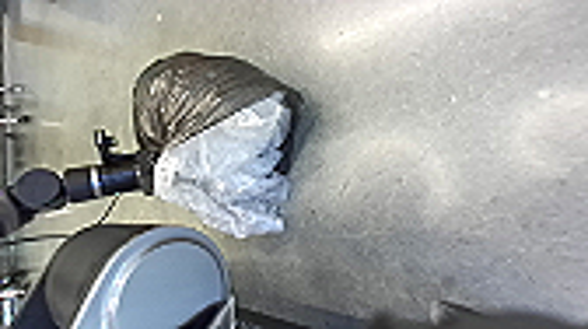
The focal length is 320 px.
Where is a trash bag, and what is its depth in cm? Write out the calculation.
Location: (204, 92)
Endpoints: (201, 218), (221, 58)
Span in pixels = √((221 - 201)² + (218 - 58)²) = 161 px
True span ≈ 24.2 cm
Distance from the camera = focal length × true span / span in pixels = 320 × 24.2 / 161 = 48.1 cm
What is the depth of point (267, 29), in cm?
61.3
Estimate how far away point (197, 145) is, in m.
0.451
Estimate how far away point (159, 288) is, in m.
0.268
